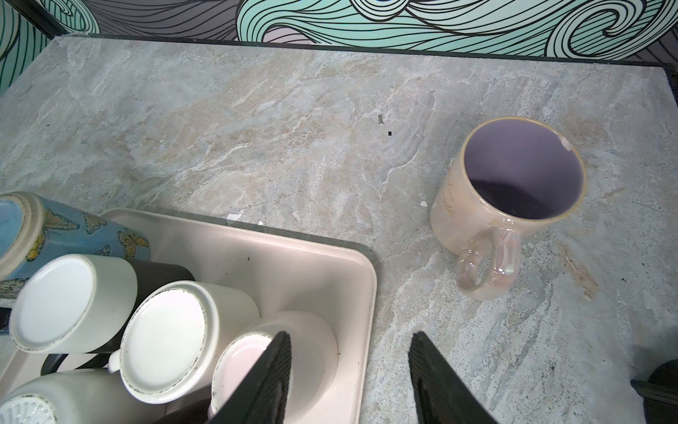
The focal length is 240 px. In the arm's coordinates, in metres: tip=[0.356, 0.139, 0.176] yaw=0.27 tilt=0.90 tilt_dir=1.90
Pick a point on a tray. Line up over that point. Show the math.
Tray: pixel (295, 274)
Where the gripper would land: (359, 332)
Offset right in the picture ≈ -0.071 m
Offset up in the picture ≈ 0.057 m
Picture right, in the arm's axes = (cos(yaw), sin(yaw)) = (cos(0.27), sin(0.27)) = (0.964, 0.267)
Picture up, in the arm's axes = (-sin(yaw), cos(yaw)) = (-0.267, 0.964)
Move = offset right × picture right + offset up × picture up = -0.071 × (0.964, 0.267) + 0.057 × (-0.267, 0.964) = (-0.084, 0.036) m
New position = tip + move = (0.356, 0.139) + (-0.084, 0.036) = (0.272, 0.175) m
Distance to move = √((-0.084)² + 0.036²) = 0.091 m
Already lined up (within 0.02 m)? 0.091 ≥ 0.02, so no
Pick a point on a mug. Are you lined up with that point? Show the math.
Mug: pixel (514, 183)
Where the gripper would land: (359, 332)
Offset right in the picture ≈ 0.163 m
Offset up in the picture ≈ 0.129 m
Picture right, in the arm's axes = (cos(yaw), sin(yaw)) = (cos(0.27), sin(0.27)) = (0.964, 0.267)
Picture up, in the arm's axes = (-sin(yaw), cos(yaw)) = (-0.267, 0.964)
Move = offset right × picture right + offset up × picture up = 0.163 × (0.964, 0.267) + 0.129 × (-0.267, 0.964) = (0.123, 0.168) m
New position = tip + move = (0.356, 0.139) + (0.123, 0.168) = (0.479, 0.307) m
Distance to move = √(0.123² + 0.168²) = 0.208 m
Lined up (within 0.02 m)? 0.208 ≥ 0.02, so no
